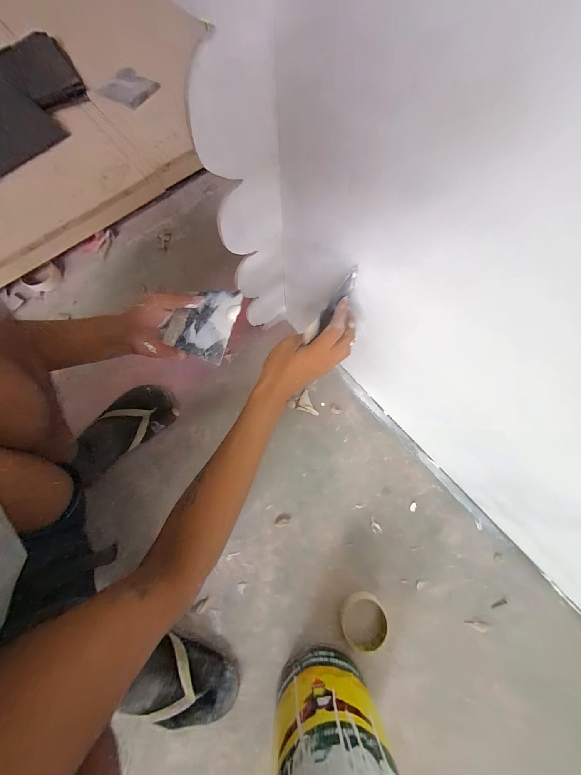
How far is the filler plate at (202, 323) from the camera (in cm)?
34.8
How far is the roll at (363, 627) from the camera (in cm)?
44.8
